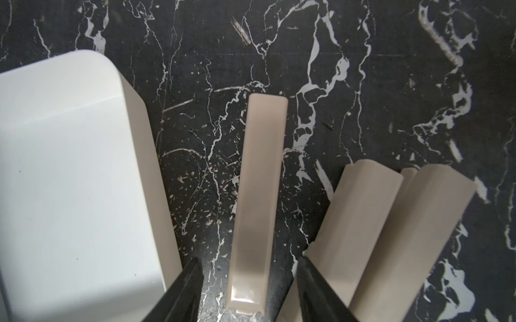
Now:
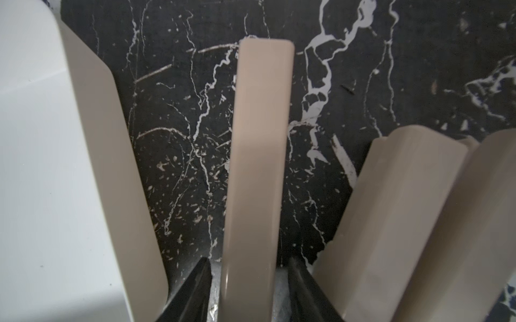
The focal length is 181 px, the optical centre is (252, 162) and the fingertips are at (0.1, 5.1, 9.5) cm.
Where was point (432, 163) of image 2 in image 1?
[380, 186]
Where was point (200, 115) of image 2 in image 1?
[214, 140]
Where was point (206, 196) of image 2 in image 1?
[216, 204]
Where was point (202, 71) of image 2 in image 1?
[216, 106]
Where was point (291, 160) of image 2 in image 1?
[284, 178]
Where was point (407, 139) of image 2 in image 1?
[363, 170]
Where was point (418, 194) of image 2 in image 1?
[370, 208]
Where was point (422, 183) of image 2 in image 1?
[373, 200]
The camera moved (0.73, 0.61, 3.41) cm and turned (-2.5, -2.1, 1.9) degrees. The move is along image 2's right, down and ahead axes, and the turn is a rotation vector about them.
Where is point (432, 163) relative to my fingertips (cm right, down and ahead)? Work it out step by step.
In image 1: (380, 186)
Lens distortion: small
Without the rotation = (380, 186) rotated by (2.5, 2.1, -1.9) degrees = (390, 174)
Parallax in x = 390 - 432 = -42 px
Pixels from centre = 390 - 252 = 138 px
Depth = (focal length * move right - pixels from centre * move ahead) / parallax = (181 * 0.73 - 138 * 3.41) / (-42) = (132.13 - 470.58) / (-42) = -338.45 / (-42) = 8.1 cm
Right of the camera = (x - centre x) * depth / focal length = (432 - 252) * 8.1 / 181 = 8.1 cm
Down from the camera = (y - centre y) * depth / focal length = (163 - 162) * 8.1 / 181 = 0.0 cm
Offset = (right, down, depth) - fingertips = (8.1, 0.0, 8.1) - (0.1, 5.1, 9.5) = (8.0, -5.1, -1.4) cm
Between the fingers? no
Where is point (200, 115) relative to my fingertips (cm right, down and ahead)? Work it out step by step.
In image 1: (214, 140)
Lens distortion: small
Without the rotation = (214, 140) rotated by (2.5, 2.1, -1.9) degrees = (220, 133)
Parallax in x = 220 - 200 = 20 px
Pixels from centre = 220 - 252 = -32 px
Depth = (focal length * move right - pixels from centre * move ahead) / parallax = (181 * 0.73 - (-32) * 3.41) / 20 = (132.13 - (-109.12)) / 20 = 241.25 / 20 = 12.1 cm
Right of the camera ~ -3.4 cm
Down from the camera ~ -2.9 cm
Offset = (right, down, depth) - fingertips = (-3.4, -2.9, 12.1) - (0.1, 5.1, 9.5) = (-3.5, -8.0, 2.6) cm
Between the fingers? no
